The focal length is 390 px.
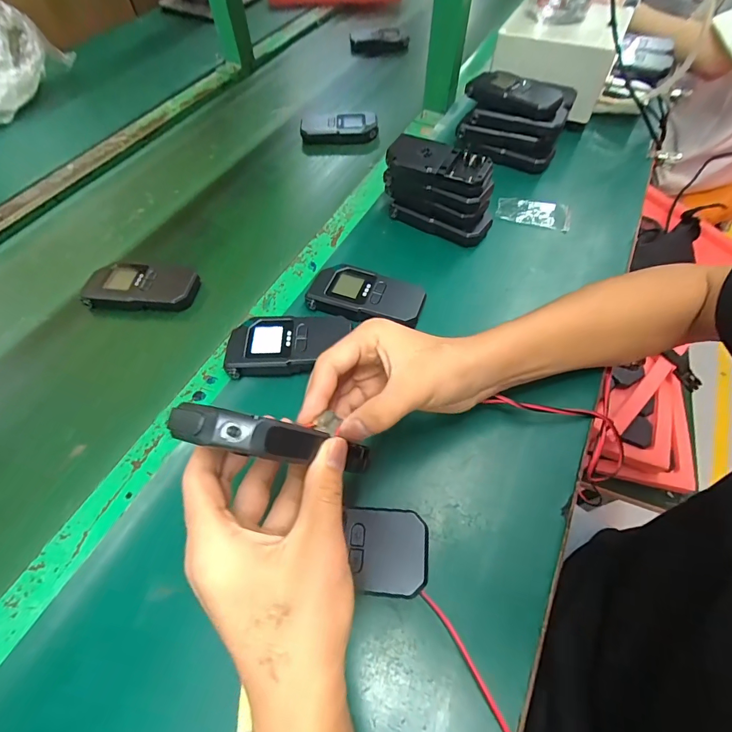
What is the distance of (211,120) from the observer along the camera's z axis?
0.655m

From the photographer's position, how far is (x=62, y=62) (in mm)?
668

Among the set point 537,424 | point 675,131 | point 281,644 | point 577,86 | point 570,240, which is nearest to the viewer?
point 281,644

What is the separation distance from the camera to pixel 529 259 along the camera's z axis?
1.488 ft

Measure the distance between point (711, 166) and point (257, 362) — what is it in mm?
1113

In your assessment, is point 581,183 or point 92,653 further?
point 581,183

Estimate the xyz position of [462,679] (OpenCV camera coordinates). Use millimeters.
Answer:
(62, 203, 256)

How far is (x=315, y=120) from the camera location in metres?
0.596

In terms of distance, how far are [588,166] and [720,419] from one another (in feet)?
1.441

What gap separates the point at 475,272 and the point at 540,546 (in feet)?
0.920

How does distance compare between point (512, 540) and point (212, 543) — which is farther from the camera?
point (512, 540)

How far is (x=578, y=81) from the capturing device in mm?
530

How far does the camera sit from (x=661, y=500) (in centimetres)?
61.3

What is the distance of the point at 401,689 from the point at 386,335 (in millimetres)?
231

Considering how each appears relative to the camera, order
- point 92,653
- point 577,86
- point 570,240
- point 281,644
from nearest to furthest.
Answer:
1. point 281,644
2. point 92,653
3. point 570,240
4. point 577,86

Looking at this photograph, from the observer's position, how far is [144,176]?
1.826 feet

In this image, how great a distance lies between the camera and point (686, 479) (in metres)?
0.586

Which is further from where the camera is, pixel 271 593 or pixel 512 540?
pixel 512 540

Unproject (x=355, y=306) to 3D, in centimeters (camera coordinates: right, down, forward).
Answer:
(-1.0, -6.0, 40.0)

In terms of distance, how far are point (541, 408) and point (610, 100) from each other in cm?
53.2

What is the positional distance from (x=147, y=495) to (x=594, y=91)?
0.736 meters

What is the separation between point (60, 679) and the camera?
0.260 m

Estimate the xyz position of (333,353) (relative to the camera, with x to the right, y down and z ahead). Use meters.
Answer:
(-0.023, -0.008, 0.276)
